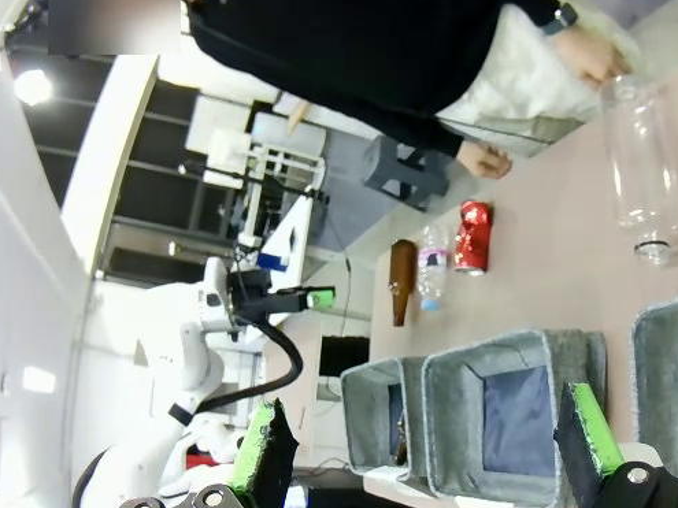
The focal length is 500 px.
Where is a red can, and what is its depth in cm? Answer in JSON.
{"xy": [477, 215], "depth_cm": 85.7}
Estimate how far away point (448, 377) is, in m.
0.800
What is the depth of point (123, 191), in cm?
551.7
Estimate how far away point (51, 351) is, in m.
3.787
